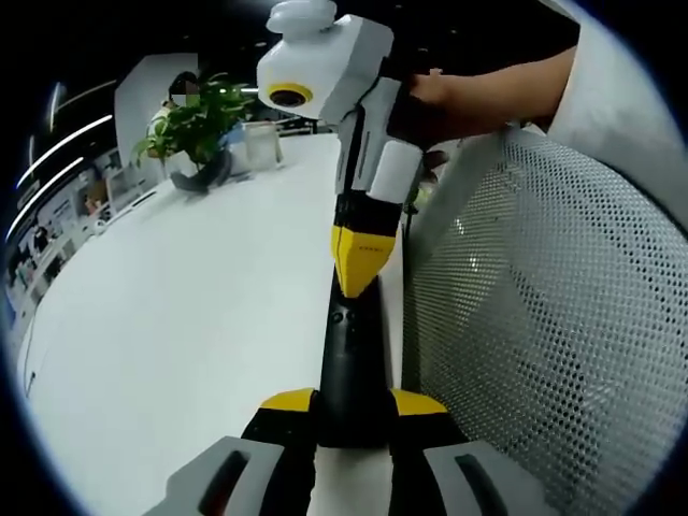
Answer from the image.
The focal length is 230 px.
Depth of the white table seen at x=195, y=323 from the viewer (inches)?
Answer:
6.3
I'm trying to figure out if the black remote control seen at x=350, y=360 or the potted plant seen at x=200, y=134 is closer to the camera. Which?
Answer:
black remote control
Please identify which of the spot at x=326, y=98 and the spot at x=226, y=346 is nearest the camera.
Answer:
spot at x=326, y=98
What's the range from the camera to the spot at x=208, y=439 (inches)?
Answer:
3.6
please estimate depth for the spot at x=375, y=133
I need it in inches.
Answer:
3.6
